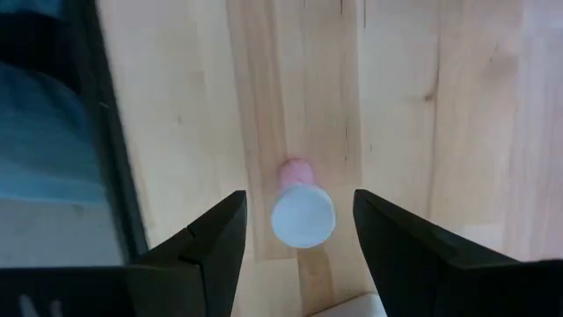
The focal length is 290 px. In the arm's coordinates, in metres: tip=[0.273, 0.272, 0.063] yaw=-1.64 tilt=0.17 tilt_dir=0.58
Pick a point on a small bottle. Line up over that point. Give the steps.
Small bottle: at (301, 211)
Where the gripper would land: (307, 198)
Error right in the image ≈ -0.002 m
Error up in the image ≈ -0.005 m
Image right, in the arm's axes = (cos(yaw), sin(yaw)) = (cos(-1.64), sin(-1.64)) = (-0.069, -0.998)
Image up, in the arm's axes = (-sin(yaw), cos(yaw)) = (0.998, -0.069)
Move = error right × image right + error up × image up = -0.002 × (-0.069, -0.998) + (-0.005) × (0.998, -0.069) = (-0.005, 0.002) m
New position = tip + move = (0.273, 0.272) + (-0.005, 0.002) = (0.268, 0.274) m
Distance to move = √((-0.005)² + 0.002²) = 0.005 m
Already lined up (within 0.02 m)? 0.005 < 0.02, so yes
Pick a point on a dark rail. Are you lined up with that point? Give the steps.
Dark rail: at (106, 132)
Where the gripper would land: (307, 198)
Error right in the image ≈ -0.123 m
Error up in the image ≈ 0.019 m
Image right, in the arm's axes = (cos(yaw), sin(yaw)) = (cos(-1.64), sin(-1.64)) = (-0.069, -0.998)
Image up, in the arm's axes = (-sin(yaw), cos(yaw)) = (0.998, -0.069)
Move = error right × image right + error up × image up = -0.123 × (-0.069, -0.998) + 0.019 × (0.998, -0.069) = (0.027, 0.121) m
New position = tip + move = (0.273, 0.272) + (0.027, 0.121) = (0.300, 0.393) m
Distance to move = √(0.027² + 0.121²) = 0.124 m
Lined up (within 0.02 m)? 0.124 ≥ 0.02, so no
